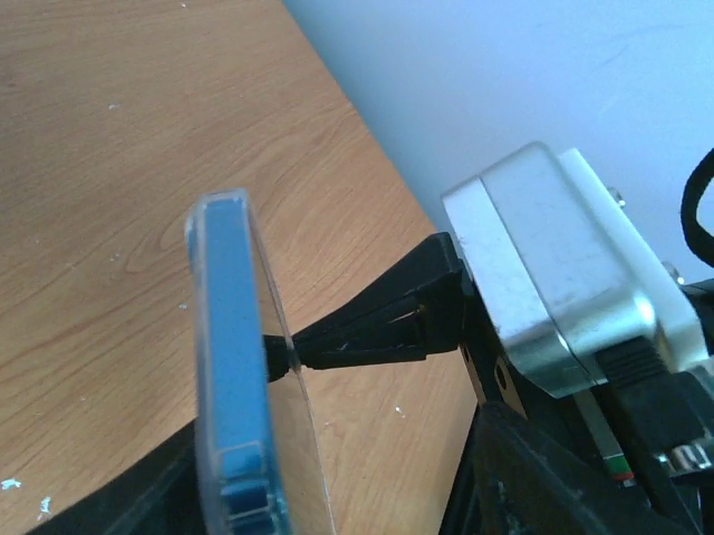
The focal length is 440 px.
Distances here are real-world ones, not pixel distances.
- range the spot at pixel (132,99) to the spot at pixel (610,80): 0.41 m.
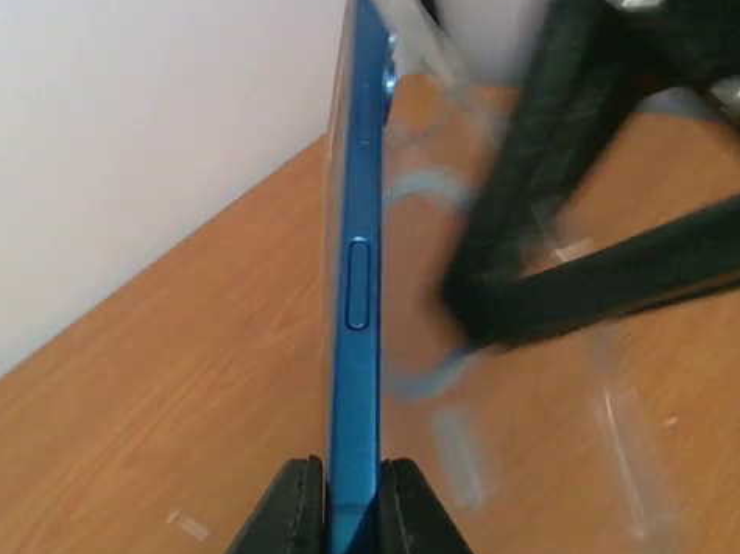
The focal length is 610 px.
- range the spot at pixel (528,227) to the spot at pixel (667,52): 0.04 m.
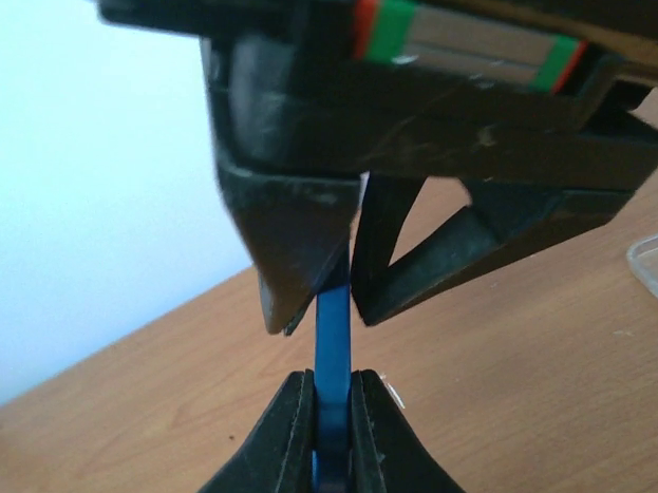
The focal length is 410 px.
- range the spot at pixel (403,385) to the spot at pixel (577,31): 0.25 m.
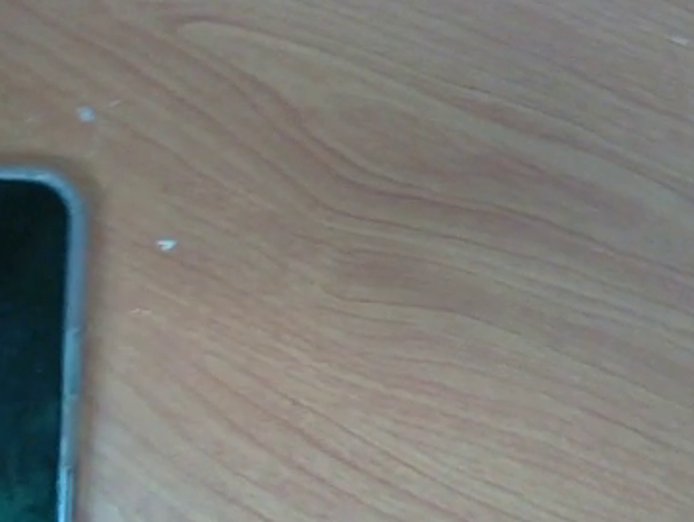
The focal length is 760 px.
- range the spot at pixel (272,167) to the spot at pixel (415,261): 0.05 m.
